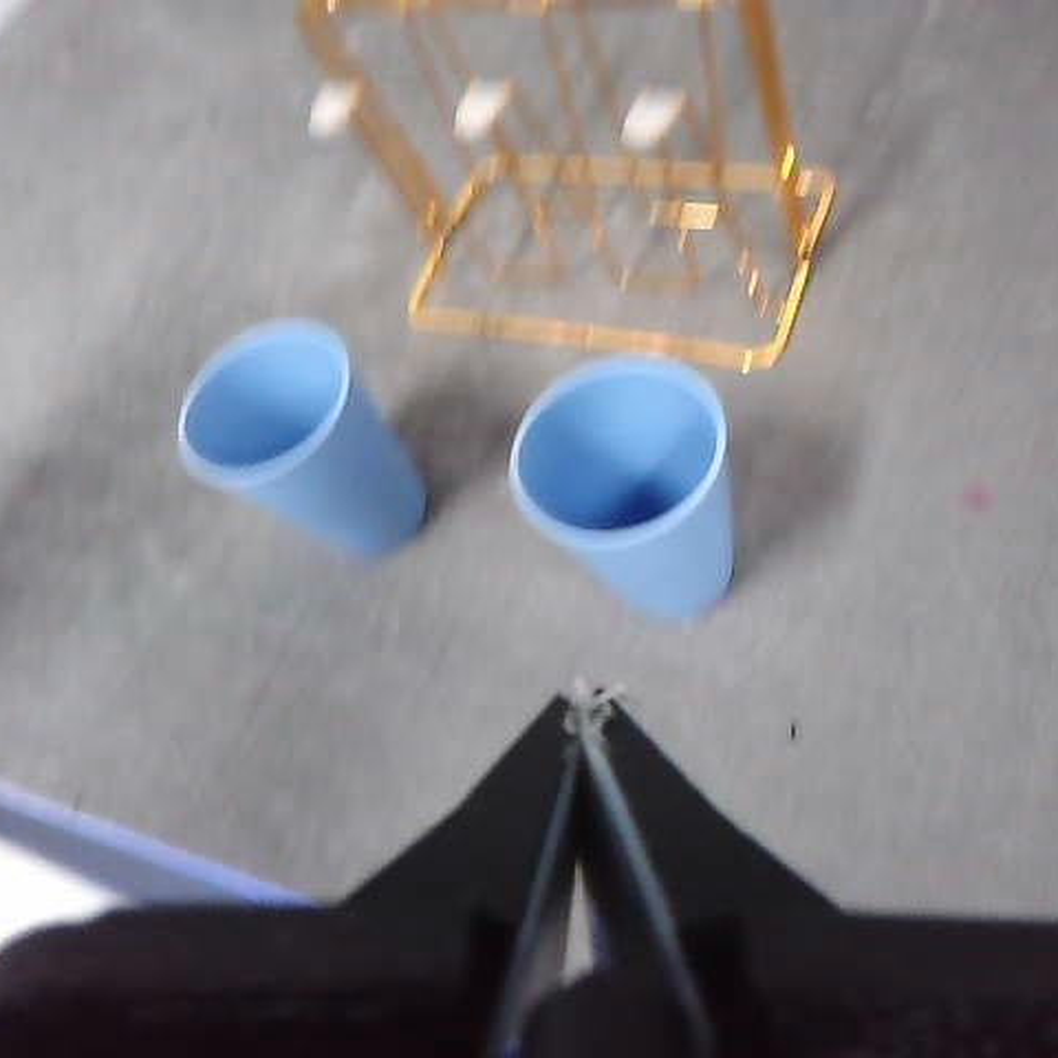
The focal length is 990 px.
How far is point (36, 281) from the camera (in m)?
0.698
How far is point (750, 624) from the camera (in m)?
0.439
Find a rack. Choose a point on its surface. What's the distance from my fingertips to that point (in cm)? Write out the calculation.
Where the fingertips would meet: at (600, 764), depth ≈ 12.3 cm
Rack: at (598, 201), depth ≈ 58.6 cm
Ahead = object depth − fingertip depth = 58.6 − 12.3 = 46.3 cm
Right of the fingertips ≈ 0.2 cm
Down from the fingertips ≈ -22.1 cm
Distance = √(ahead² + right² + down²) = √(46.3² + 0.2² + (-22.1)²) = 51.3 cm
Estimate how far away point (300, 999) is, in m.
0.053
